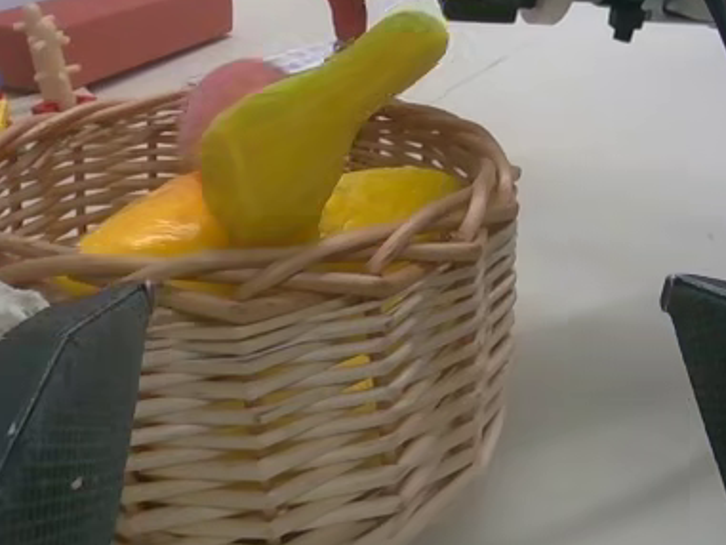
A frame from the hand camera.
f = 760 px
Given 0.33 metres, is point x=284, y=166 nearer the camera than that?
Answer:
Yes.
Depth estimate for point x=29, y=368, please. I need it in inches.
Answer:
About 2.7 inches.
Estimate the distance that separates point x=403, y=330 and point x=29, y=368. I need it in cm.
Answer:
About 11.9 centimetres.
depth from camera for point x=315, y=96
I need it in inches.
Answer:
About 6.9 inches.
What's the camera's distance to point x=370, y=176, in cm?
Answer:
About 23.6 centimetres.
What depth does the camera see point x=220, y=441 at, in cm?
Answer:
About 16.6 centimetres.
